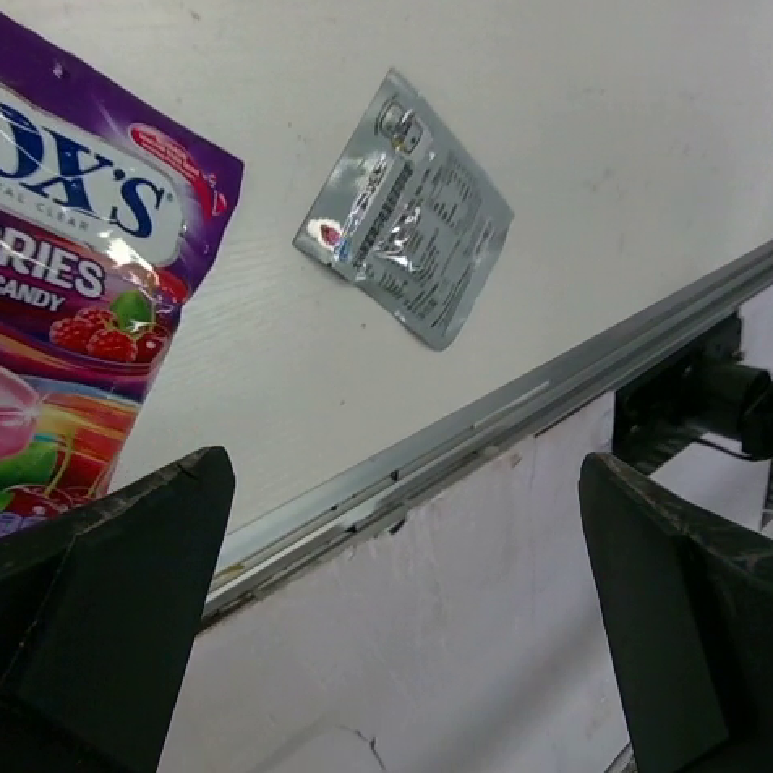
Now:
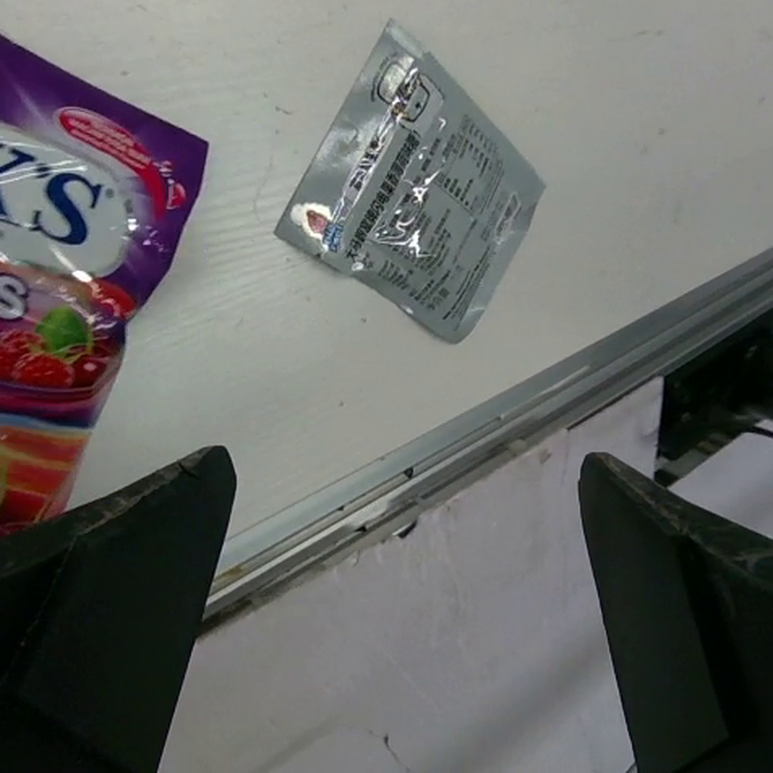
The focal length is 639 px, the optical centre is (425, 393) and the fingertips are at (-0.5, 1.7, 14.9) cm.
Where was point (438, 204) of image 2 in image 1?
[428, 224]
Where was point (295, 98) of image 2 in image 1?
[314, 128]
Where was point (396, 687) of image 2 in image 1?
[383, 687]
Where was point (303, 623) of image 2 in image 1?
[302, 617]
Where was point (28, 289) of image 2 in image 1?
[105, 273]
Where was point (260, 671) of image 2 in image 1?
[261, 665]
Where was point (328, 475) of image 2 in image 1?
[325, 472]
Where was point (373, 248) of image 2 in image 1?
[374, 260]
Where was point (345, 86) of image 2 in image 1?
[354, 121]
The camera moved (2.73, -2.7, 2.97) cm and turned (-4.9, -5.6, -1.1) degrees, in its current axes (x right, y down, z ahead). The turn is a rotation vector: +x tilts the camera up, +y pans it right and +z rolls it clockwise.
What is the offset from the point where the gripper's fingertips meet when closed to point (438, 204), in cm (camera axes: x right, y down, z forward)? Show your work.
Match in image 1: (428, 224)
Lens distortion: small
With the camera's turn undone = (428, 224) rotated by (4.9, 5.6, 1.1) degrees = (496, 164)
Shift in x = 496 - 438 = 58 px
Pixels from centre = 496 - 425 = 71 px
Depth = (focal length × move right - pixels from centre × move ahead) / shift = (639 × 2.73 - 71 × 2.97) / 58 = (1744.47 - 210.87) / 58 = 1533.6 / 58 = 26.4 cm
Right of the camera = (x - centre x) × depth / focal length = (438 - 425) × 26.4 / 639 = 0.5 cm
Down from the camera = (y - centre y) × depth / focal length = (204 - 393) × 26.4 / 639 = -7.8 cm
From the fingertips = (right, down, depth) - fingertips = (0.5, -7.8, 26.4) - (-0.5, 1.7, 14.9) = (1.0, -9.5, 11.5) cm
Between the fingers? no
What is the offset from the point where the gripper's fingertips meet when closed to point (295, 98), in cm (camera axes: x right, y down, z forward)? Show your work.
Match in image 1: (314, 128)
Lens distortion: small
With the camera's turn undone = (314, 128) rotated by (4.9, 5.6, 1.1) degrees = (380, 64)
Shift in x = 380 - 295 = 85 px
Pixels from centre = 380 - 425 = -45 px
Depth = (focal length × move right - pixels from centre × move ahead) / shift = (639 × 2.73 - (-45) × 2.97) / 85 = (1744.47 - (-133.65)) / 85 = 1878.12 / 85 = 22.1 cm
Right of the camera = (x - centre x) × depth / focal length = (295 - 425) × 22.1 / 639 = -4.5 cm
Down from the camera = (y - centre y) × depth / focal length = (98 - 393) × 22.1 / 639 = -10.2 cm
From the fingertips = (right, down, depth) - fingertips = (-4.5, -10.2, 22.1) - (-0.5, 1.7, 14.9) = (-4.0, -11.9, 7.2) cm
Between the fingers? no
